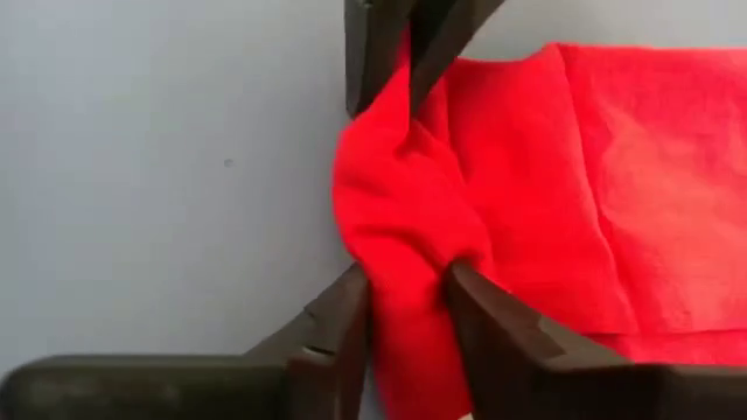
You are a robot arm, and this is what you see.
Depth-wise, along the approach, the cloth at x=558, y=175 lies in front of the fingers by two centimetres.
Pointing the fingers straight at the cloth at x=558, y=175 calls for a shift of five centimetres to the right and two centimetres up.
